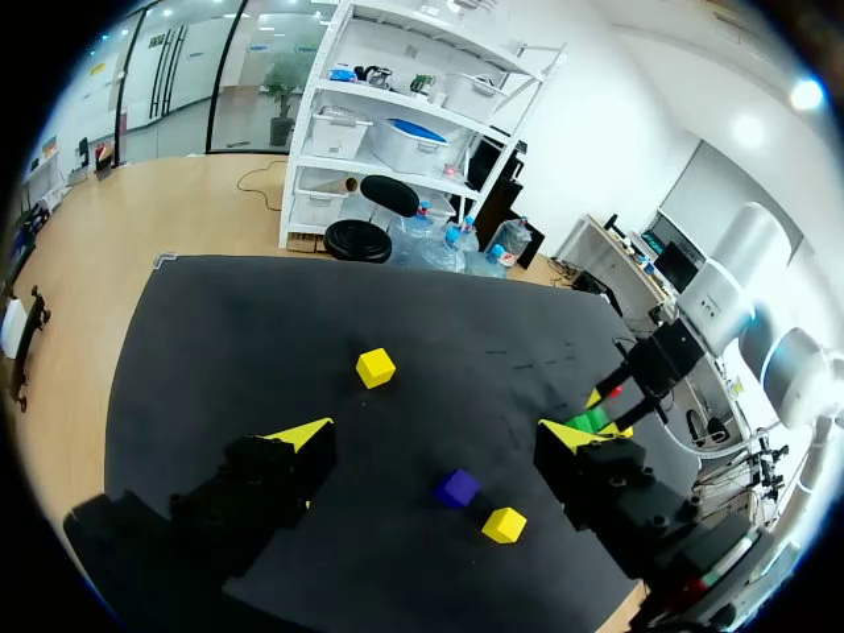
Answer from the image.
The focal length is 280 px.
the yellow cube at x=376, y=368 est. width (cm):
3.9
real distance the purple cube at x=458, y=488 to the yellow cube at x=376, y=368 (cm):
15.1
